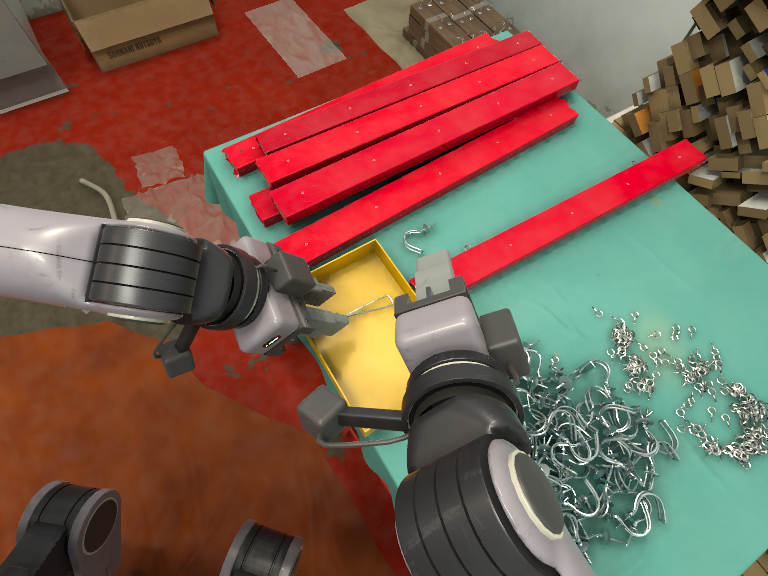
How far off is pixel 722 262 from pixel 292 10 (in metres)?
1.960

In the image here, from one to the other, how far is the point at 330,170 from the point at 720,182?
648 mm

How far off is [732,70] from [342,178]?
58.2 centimetres

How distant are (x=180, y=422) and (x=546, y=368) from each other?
99.1 cm

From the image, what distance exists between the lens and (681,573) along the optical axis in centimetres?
43.7

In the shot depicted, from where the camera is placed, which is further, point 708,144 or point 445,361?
point 708,144

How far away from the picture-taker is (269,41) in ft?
6.061

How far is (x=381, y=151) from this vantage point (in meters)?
0.613

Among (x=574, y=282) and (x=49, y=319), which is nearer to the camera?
(x=574, y=282)

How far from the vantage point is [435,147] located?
62.1 centimetres

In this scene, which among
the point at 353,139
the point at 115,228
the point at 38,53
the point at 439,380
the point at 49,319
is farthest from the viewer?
the point at 38,53

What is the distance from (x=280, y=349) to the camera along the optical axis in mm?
410

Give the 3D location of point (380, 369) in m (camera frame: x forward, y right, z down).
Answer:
(0.512, -0.004, 0.092)

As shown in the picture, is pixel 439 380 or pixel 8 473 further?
pixel 8 473

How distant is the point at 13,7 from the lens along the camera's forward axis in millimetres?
1458

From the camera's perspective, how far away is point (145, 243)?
0.942 ft

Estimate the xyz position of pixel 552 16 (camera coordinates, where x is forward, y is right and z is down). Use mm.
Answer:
(1640, 609, -981)

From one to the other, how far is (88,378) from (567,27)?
1.893 meters

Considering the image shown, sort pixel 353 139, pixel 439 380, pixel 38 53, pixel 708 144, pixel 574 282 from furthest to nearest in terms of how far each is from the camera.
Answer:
pixel 38 53
pixel 708 144
pixel 353 139
pixel 574 282
pixel 439 380

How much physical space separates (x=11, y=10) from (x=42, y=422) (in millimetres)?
1247

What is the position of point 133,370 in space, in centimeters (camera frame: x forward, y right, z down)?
(121.8, -67.2, 22.1)

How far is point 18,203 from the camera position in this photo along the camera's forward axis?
145.2cm

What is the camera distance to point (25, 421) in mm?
1156
